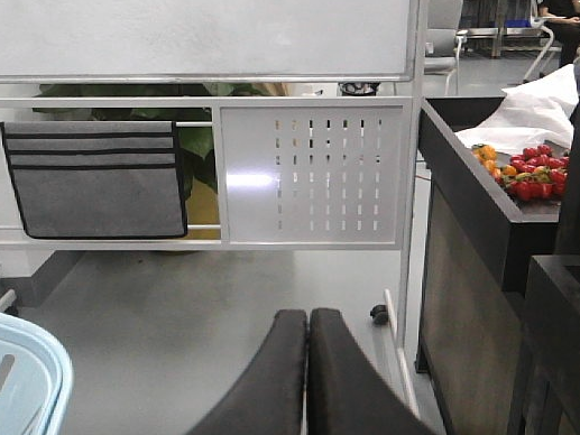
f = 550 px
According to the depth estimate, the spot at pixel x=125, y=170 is 4.4 ft from the camera.
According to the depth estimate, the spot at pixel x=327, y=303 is 6.3 ft from the camera.
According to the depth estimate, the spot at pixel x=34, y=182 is 4.5 ft from the camera.
